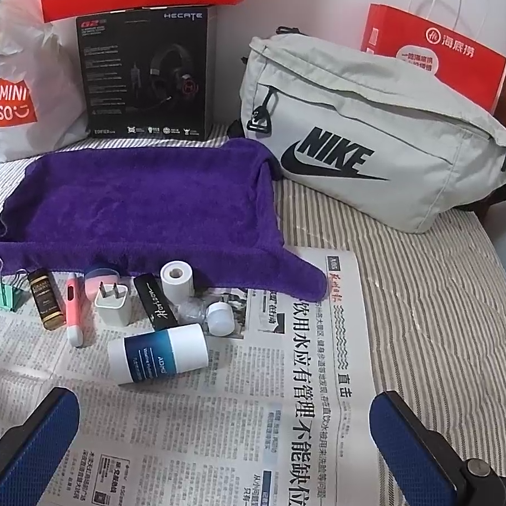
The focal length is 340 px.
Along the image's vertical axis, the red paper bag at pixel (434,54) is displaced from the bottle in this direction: up.
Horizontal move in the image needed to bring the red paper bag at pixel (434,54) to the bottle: left.
